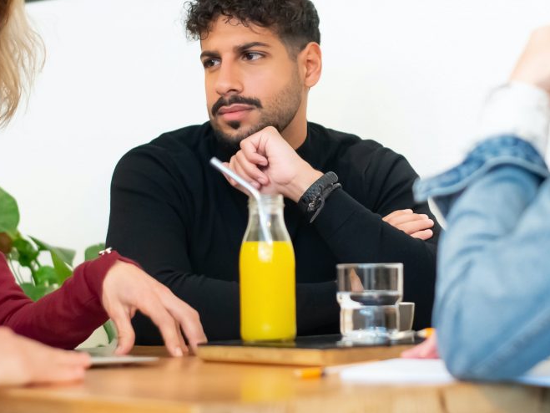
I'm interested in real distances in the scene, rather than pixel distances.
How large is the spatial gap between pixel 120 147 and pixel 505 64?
1.17 m

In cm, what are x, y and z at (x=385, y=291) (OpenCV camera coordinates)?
(14, 11, 156)

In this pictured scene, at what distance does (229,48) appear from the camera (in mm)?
2613

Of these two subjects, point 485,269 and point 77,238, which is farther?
point 77,238

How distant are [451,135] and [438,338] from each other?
5.18 ft

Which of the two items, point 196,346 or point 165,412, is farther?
point 196,346

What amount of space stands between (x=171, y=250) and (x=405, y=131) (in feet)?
2.37

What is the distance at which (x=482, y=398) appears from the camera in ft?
3.39

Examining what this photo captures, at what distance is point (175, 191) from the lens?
7.79ft

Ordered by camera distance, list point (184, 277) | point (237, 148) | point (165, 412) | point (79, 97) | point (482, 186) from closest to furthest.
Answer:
point (165, 412), point (482, 186), point (184, 277), point (237, 148), point (79, 97)

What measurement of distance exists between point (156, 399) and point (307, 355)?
0.45 m

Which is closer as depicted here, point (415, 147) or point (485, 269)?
point (485, 269)

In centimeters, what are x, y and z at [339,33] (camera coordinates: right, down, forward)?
(15, -40, 278)

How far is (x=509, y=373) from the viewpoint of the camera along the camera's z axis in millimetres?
1025

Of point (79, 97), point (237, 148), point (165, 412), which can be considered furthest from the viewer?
point (79, 97)

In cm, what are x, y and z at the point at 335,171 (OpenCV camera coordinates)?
(13, -7, 258)

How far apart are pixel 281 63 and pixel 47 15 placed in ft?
3.50

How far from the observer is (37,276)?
120 inches

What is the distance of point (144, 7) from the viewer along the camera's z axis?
3.20 meters

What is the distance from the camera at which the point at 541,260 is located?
0.97 meters

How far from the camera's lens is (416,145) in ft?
8.78

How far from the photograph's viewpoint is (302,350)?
1.39 meters

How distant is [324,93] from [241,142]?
561 mm
